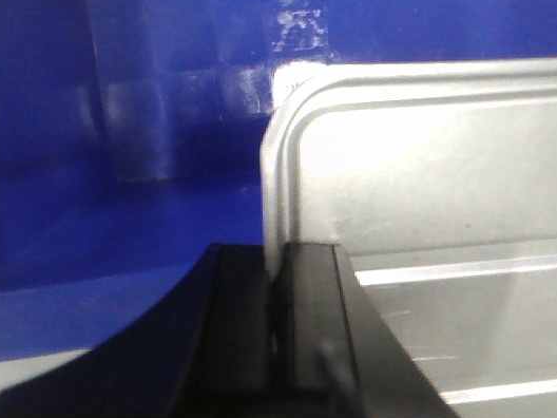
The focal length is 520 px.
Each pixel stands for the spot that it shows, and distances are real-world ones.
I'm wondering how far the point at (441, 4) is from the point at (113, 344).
around 317 millimeters
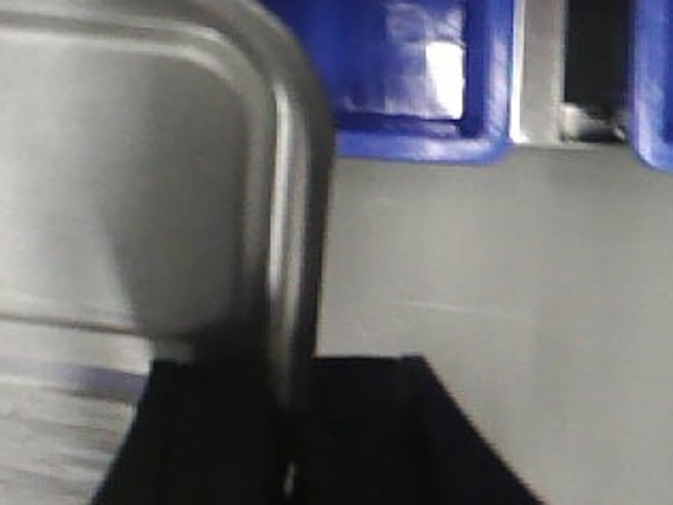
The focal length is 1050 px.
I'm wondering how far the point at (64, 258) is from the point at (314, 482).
around 44 millimeters
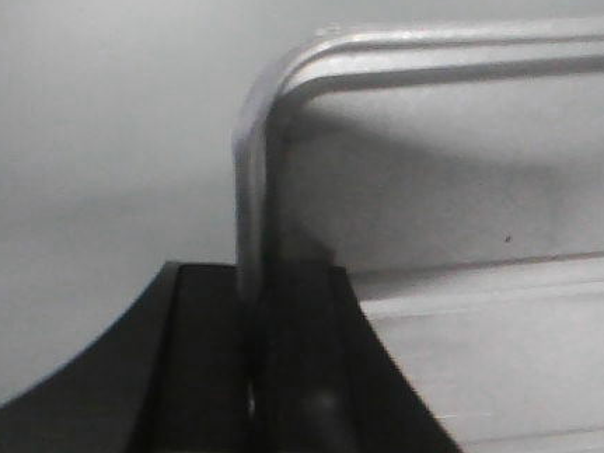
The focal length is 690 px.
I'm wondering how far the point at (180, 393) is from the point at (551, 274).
around 108 millimeters
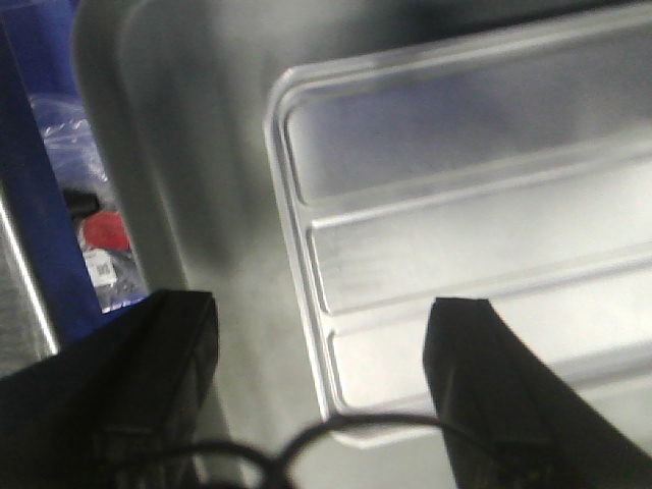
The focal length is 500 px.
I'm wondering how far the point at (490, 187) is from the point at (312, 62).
around 72 millimeters
